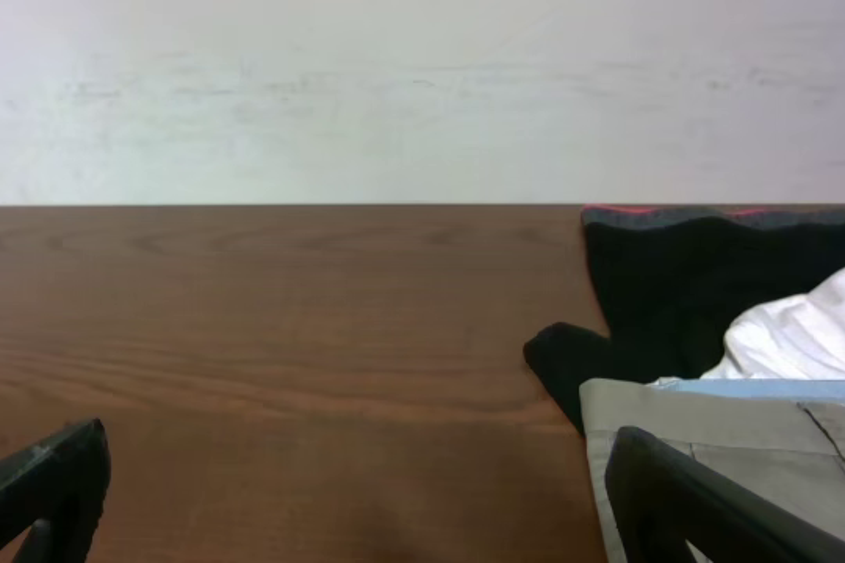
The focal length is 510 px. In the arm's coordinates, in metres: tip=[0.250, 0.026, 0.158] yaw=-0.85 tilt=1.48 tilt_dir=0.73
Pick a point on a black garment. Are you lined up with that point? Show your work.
Black garment: pixel (676, 290)
Spot straight below the gripper: below the image
Error right in the image ≈ 0.240 m
Error up in the image ≈ 0.288 m
Image right, in the arm's axes = (cos(yaw), sin(yaw)) = (cos(-0.85), sin(-0.85)) = (0.660, -0.751)
Image up, in the arm's axes = (-sin(yaw), cos(yaw)) = (0.751, 0.660)
Move = error right × image right + error up × image up = 0.240 × (0.660, -0.751) + 0.288 × (0.751, 0.660) = (0.375, 0.010) m
New position = tip + move = (0.250, 0.026) + (0.375, 0.010) = (0.625, 0.036) m
Distance to move = √(0.375² + 0.010²) = 0.375 m
Lined up (within 0.02 m)? 0.375 ≥ 0.02, so no
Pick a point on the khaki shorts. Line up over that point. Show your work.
Khaki shorts: pixel (755, 430)
Spot straight below the gripper: below the image
Error right in the image ≈ 0.207 m
Error up in the image ≈ 0.142 m
Image right, in the arm's axes = (cos(yaw), sin(yaw)) = (cos(-0.85), sin(-0.85)) = (0.660, -0.751)
Image up, in the arm's axes = (-sin(yaw), cos(yaw)) = (0.751, 0.660)
Move = error right × image right + error up × image up = 0.207 × (0.660, -0.751) + 0.142 × (0.751, 0.660) = (0.243, -0.062) m
New position = tip + move = (0.250, 0.026) + (0.243, -0.062) = (0.493, -0.036) m
Distance to move = √(0.243² + (-0.062)²) = 0.251 m
Already lined up (within 0.02 m)? 0.251 ≥ 0.02, so no
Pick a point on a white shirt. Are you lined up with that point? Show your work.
White shirt: pixel (801, 335)
Spot straight below the gripper: below the image
Error right in the image ≈ 0.265 m
Error up in the image ≈ 0.196 m
Image right, in the arm's axes = (cos(yaw), sin(yaw)) = (cos(-0.85), sin(-0.85)) = (0.660, -0.751)
Image up, in the arm's axes = (-sin(yaw), cos(yaw)) = (0.751, 0.660)
Move = error right × image right + error up × image up = 0.265 × (0.660, -0.751) + 0.196 × (0.751, 0.660) = (0.322, -0.070) m
New position = tip + move = (0.250, 0.026) + (0.322, -0.070) = (0.572, -0.044) m
Distance to move = √(0.322² + (-0.070)²) = 0.330 m
Lined up (within 0.02 m)? 0.330 ≥ 0.02, so no
